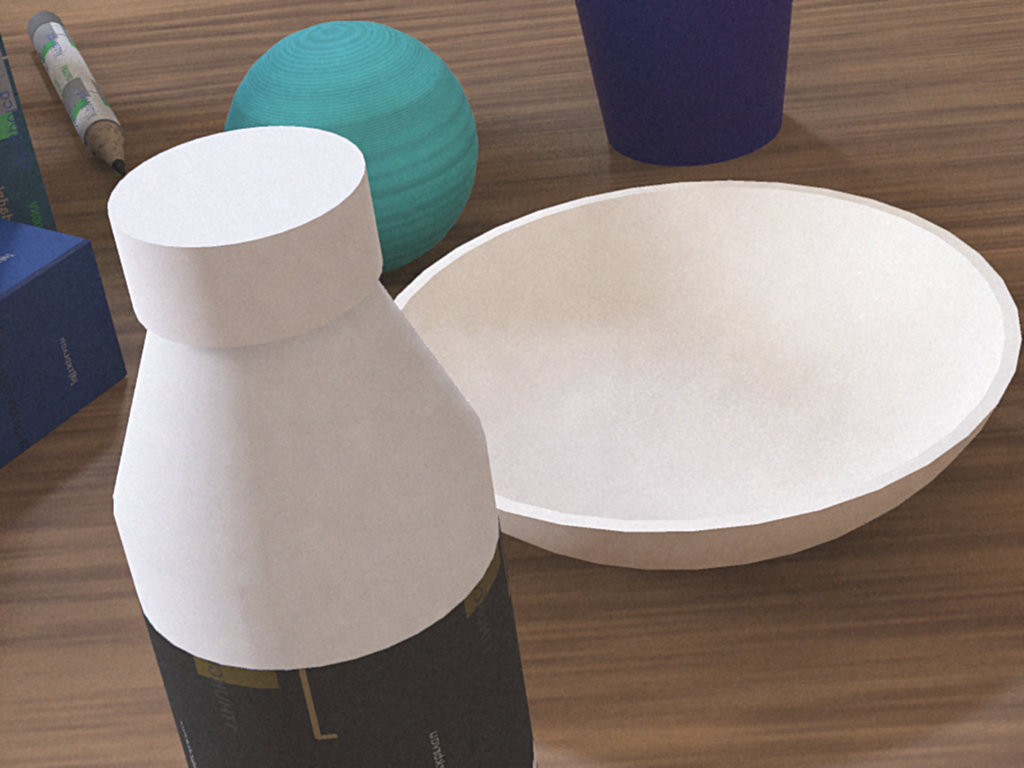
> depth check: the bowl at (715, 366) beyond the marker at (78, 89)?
No
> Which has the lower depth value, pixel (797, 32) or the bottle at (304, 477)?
The bottle at (304, 477) is the nearer one.
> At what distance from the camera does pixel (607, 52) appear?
48.4 cm from the camera.
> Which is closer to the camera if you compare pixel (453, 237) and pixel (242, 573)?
It's pixel (242, 573).
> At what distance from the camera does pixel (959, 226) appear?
Close to 45.1 cm.
